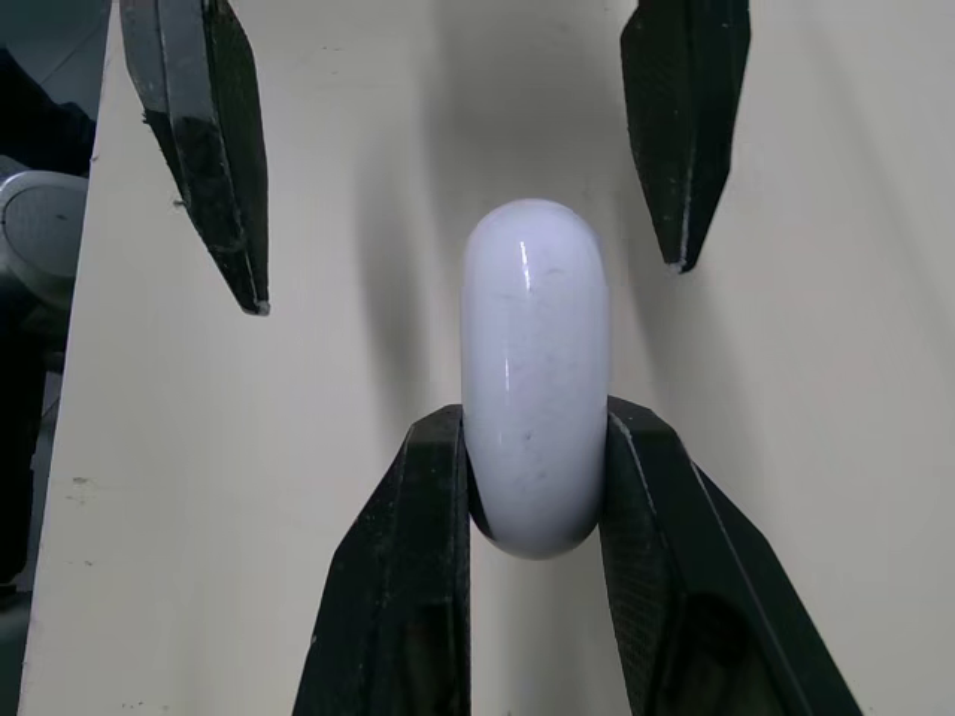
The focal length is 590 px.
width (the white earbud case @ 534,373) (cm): 2.0
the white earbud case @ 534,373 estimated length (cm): 4.9
